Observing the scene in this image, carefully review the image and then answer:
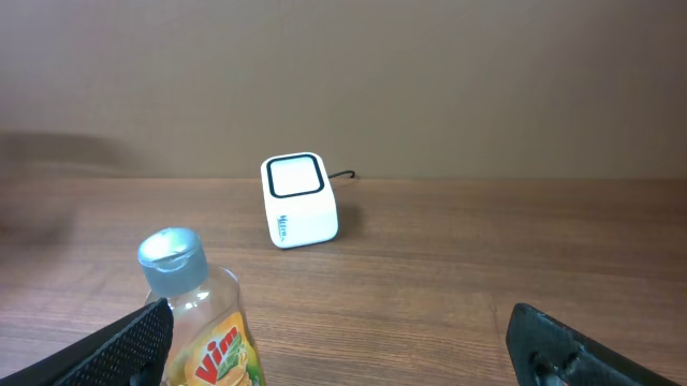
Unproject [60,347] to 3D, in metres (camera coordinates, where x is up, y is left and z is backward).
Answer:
(-0.151, 0.270, -0.333)

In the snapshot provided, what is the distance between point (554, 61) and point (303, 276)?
0.463 m

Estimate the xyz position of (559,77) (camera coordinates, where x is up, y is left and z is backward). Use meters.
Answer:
(0.168, -0.322, -0.506)

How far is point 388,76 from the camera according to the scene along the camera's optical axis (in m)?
0.553

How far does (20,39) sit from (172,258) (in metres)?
0.772

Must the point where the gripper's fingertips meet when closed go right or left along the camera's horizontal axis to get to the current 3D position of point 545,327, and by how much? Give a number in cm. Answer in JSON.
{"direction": "right", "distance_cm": 4.7}

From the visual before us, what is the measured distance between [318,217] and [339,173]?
0.705ft

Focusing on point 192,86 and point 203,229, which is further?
point 192,86

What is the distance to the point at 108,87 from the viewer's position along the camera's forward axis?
659 millimetres

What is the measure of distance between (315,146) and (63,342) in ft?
1.435

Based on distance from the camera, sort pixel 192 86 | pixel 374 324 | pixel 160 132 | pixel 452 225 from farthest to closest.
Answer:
pixel 160 132 > pixel 192 86 > pixel 452 225 > pixel 374 324

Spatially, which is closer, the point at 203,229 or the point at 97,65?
the point at 203,229

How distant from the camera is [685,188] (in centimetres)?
51.4

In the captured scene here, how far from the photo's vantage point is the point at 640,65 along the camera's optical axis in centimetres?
48.0

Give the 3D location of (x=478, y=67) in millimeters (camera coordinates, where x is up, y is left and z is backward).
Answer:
(188, -208, -520)

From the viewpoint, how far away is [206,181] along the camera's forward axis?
0.686 m

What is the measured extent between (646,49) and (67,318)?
0.789m

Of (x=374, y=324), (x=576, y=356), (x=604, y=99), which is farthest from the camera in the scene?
(x=604, y=99)

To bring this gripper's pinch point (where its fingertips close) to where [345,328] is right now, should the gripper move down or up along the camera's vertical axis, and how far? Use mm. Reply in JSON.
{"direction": "down", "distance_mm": 94}

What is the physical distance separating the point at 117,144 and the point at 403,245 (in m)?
0.629

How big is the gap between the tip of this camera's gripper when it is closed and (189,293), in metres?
0.119

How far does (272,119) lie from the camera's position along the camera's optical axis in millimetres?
625

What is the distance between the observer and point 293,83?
587 millimetres

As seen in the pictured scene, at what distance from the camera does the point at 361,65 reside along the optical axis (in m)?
0.553

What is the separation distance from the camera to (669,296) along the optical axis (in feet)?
1.086

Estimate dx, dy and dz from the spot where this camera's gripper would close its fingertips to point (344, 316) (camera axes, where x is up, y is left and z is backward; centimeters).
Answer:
(-8.7, -0.4, -24.6)
